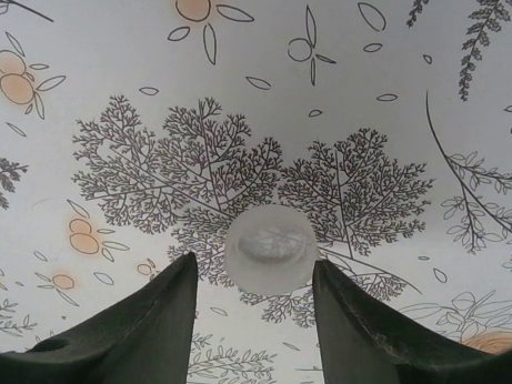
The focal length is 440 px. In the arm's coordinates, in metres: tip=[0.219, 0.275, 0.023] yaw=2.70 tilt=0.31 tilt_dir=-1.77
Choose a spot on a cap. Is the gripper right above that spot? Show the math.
Cap: pixel (271, 248)
Where the gripper would land: (256, 254)
Error right in the image ≈ 0.005 m
Error up in the image ≈ 0.003 m
Image right, in the arm's axes = (cos(yaw), sin(yaw)) = (cos(2.70), sin(2.70)) = (-0.904, 0.427)
Image up, in the arm's axes = (-sin(yaw), cos(yaw)) = (-0.427, -0.904)
Move = error right · image right + error up · image up = 0.005 · (-0.904, 0.427) + 0.003 · (-0.427, -0.904) = (-0.006, -0.001) m
New position = tip + move = (0.219, 0.275) + (-0.006, -0.001) = (0.213, 0.274) m
Distance to move = √((-0.006)² + (-0.001)²) = 0.006 m
Lined up (within 0.02 m)? 0.006 < 0.02, so yes
